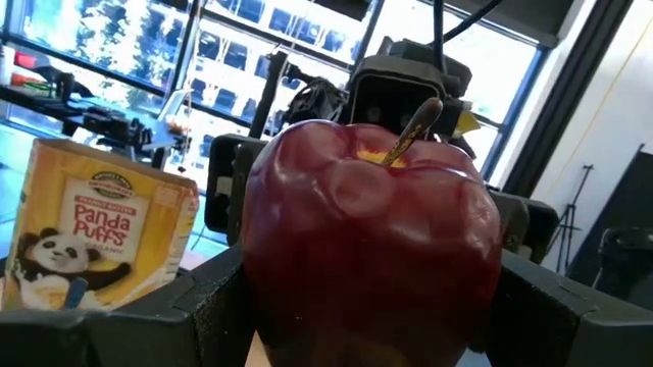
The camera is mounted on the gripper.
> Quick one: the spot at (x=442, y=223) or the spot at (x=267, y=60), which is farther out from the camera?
The spot at (x=267, y=60).
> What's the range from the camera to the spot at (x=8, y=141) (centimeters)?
299cm.
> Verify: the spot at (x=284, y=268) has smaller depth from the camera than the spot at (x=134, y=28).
Yes.
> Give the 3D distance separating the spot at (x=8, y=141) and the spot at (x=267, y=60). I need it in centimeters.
248cm.
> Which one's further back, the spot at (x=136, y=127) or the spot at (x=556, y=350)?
The spot at (x=136, y=127).
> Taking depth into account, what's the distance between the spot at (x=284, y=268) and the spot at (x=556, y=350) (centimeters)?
6cm.
